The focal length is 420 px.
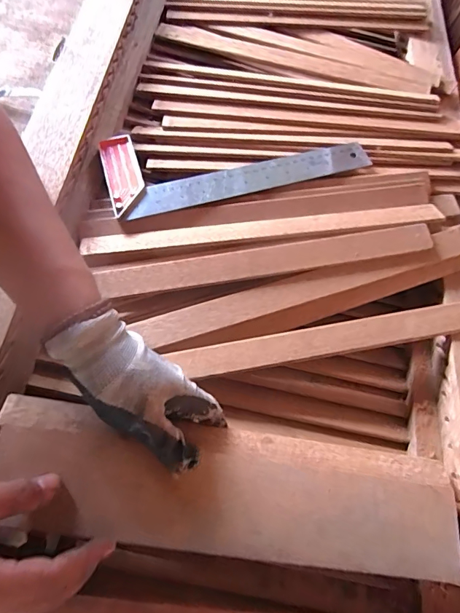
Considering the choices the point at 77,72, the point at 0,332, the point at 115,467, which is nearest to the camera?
the point at 115,467

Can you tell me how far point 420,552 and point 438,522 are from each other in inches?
1.12

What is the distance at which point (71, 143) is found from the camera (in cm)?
45.1

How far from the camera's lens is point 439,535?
356mm

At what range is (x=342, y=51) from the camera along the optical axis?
59.6cm

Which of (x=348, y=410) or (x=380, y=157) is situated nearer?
(x=348, y=410)

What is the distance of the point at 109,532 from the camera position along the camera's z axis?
30.6 centimetres

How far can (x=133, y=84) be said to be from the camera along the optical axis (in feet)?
1.818

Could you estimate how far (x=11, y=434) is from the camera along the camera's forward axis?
31.4 cm

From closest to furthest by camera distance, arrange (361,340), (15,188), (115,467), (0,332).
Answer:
(15,188), (115,467), (0,332), (361,340)

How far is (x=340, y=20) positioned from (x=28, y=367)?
0.649 metres

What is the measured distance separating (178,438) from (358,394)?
21.4 centimetres

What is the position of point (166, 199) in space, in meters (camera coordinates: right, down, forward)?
(-0.072, -0.120, 0.458)

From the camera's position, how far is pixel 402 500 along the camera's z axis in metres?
0.362

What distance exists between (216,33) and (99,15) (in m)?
0.169

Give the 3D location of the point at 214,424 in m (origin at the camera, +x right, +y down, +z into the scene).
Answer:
(-0.015, 0.101, 0.366)

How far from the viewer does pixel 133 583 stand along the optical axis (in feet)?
1.114

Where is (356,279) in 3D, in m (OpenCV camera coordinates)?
(0.129, -0.029, 0.443)

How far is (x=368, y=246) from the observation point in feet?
1.469

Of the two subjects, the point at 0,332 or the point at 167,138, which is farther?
the point at 167,138

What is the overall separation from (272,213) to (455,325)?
0.719 feet

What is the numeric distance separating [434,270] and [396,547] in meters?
0.268
